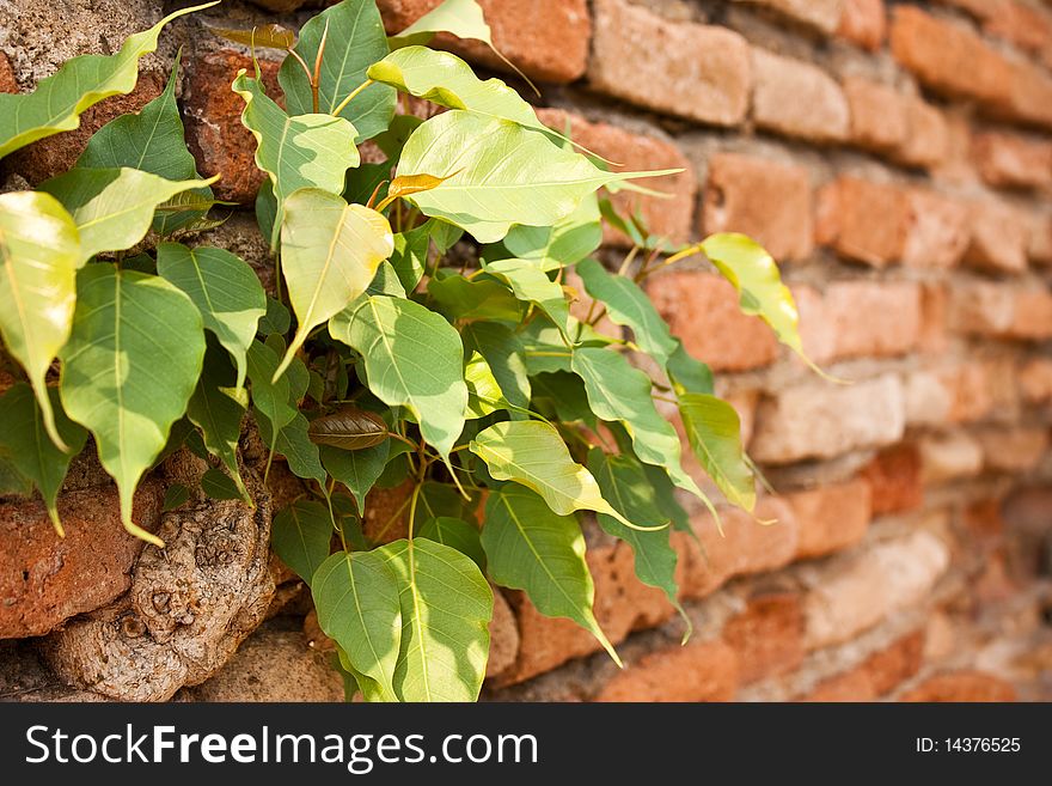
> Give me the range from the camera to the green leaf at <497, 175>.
87.2cm.
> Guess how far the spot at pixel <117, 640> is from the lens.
91.5cm.
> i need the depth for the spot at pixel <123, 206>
80.5cm.
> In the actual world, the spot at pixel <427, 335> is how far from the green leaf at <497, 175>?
10.0cm.
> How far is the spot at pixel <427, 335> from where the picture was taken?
84.9cm.
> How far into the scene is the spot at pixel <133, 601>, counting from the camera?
91.9cm.
